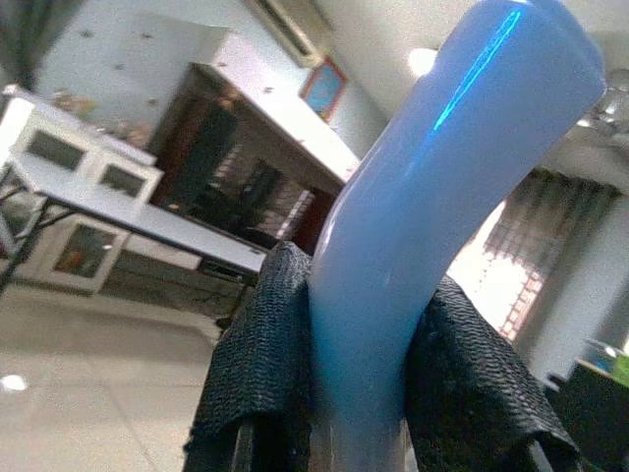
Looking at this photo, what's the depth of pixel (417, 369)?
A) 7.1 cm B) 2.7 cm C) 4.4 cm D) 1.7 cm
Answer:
A) 7.1 cm
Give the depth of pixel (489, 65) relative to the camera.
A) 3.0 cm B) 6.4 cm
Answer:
B) 6.4 cm
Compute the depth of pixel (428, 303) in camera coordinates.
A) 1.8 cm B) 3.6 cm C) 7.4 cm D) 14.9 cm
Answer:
C) 7.4 cm
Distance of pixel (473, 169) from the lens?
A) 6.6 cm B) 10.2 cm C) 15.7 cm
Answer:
A) 6.6 cm
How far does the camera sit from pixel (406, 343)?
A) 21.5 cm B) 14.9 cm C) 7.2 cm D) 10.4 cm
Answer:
C) 7.2 cm
